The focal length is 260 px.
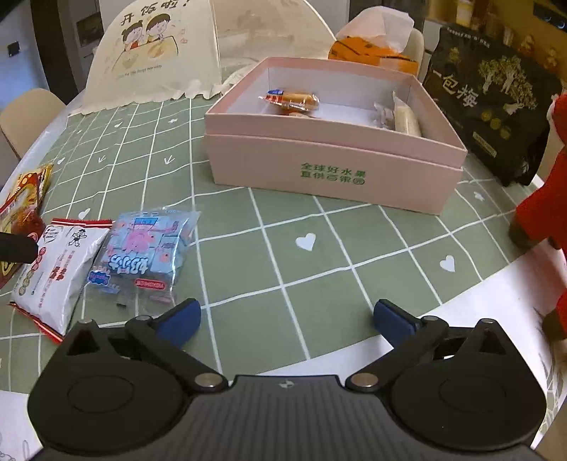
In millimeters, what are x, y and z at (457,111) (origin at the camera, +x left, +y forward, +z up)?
(-239, 282, 178)

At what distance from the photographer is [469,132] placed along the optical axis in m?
0.270

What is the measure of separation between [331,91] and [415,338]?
0.330 m

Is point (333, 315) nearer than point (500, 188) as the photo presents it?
Yes

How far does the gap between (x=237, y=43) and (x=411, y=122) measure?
555 millimetres

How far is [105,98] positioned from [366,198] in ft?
1.769

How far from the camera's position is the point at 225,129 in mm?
179

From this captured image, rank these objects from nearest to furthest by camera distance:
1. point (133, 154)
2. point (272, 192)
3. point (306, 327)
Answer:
point (306, 327) < point (272, 192) < point (133, 154)

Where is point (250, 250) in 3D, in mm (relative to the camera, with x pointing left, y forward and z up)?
(25, 178, -8)

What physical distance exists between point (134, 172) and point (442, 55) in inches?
18.19

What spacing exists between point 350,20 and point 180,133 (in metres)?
2.067

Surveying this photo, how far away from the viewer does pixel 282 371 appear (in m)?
0.129

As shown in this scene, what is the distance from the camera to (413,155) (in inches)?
6.54

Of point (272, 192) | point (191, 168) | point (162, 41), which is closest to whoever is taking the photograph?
point (272, 192)

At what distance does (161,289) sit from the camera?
5.95 inches

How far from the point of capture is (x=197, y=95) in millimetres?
360

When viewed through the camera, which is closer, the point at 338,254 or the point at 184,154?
the point at 338,254

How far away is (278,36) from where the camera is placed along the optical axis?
1.716 ft

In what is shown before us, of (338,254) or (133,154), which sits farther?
(133,154)

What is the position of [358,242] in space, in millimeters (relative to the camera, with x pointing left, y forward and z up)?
(-51, 184, -2)

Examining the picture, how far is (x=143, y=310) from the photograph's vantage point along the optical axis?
0.148m

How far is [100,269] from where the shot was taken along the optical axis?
0.499 ft

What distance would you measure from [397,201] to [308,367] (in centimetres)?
14.3
